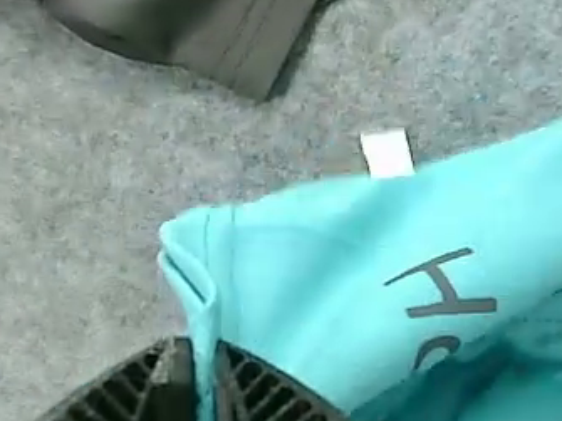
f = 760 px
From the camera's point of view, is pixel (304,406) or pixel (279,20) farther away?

pixel (279,20)

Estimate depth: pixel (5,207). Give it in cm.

24.6 centimeters

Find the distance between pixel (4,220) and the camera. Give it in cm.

24.5 centimeters

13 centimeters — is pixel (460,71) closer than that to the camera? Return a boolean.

false

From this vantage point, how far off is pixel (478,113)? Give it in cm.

24.2 centimeters

